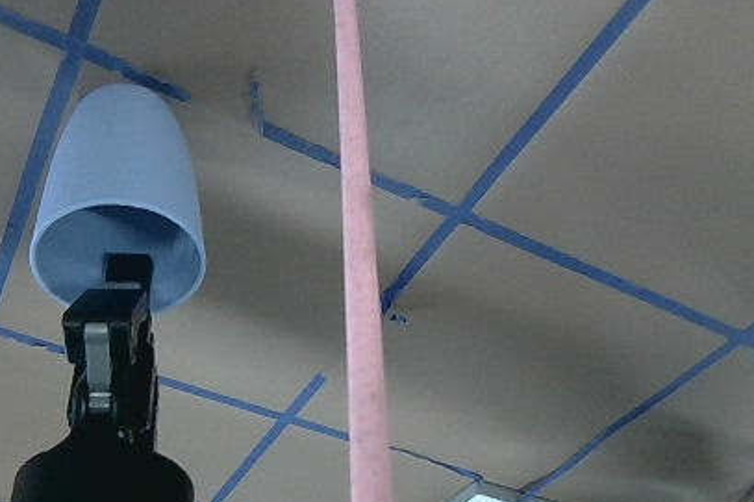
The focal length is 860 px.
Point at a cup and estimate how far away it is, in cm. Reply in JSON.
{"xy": [115, 184], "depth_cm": 38.9}
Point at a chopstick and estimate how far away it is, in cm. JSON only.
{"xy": [358, 276], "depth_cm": 20.1}
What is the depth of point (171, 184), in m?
0.404
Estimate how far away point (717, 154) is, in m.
0.494
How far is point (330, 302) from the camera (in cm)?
58.7
